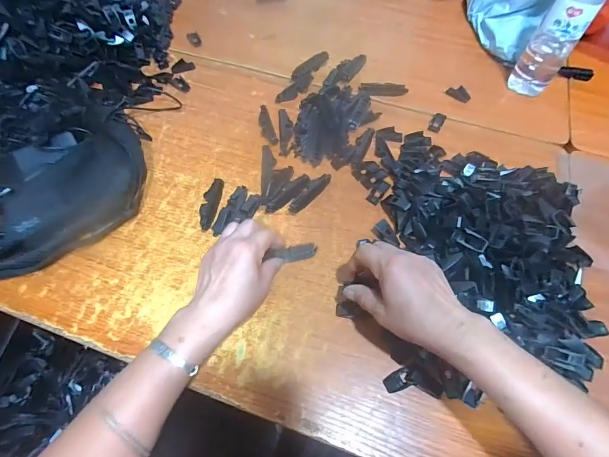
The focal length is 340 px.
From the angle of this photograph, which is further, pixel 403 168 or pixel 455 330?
pixel 403 168

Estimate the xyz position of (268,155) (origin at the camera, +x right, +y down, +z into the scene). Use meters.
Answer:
(-0.054, -0.110, 0.520)

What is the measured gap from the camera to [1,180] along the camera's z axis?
0.477 meters

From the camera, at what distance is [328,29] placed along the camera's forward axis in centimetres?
69.1

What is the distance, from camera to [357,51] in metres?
0.656

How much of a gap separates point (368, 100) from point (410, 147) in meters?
0.110

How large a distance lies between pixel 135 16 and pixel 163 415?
0.687m

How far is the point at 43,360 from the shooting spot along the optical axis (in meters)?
0.654

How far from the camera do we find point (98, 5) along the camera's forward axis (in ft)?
2.040

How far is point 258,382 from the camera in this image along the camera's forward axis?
37.5cm

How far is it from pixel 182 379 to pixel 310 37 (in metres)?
0.644

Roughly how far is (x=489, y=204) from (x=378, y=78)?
32.3cm

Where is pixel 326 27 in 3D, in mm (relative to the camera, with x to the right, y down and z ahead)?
(45, -406, 694)

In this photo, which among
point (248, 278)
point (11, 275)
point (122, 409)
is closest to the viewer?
point (122, 409)

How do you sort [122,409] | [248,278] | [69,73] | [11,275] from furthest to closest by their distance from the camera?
[69,73]
[11,275]
[248,278]
[122,409]

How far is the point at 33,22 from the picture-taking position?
553 mm

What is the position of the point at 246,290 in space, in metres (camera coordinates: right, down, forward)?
(-0.060, 0.064, 0.357)

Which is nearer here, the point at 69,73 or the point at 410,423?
the point at 410,423

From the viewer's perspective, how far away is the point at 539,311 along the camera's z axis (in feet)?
1.280

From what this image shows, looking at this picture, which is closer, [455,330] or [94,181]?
[455,330]

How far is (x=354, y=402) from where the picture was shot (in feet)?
1.201

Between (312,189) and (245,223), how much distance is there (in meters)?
0.125

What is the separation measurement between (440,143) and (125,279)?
0.495 m
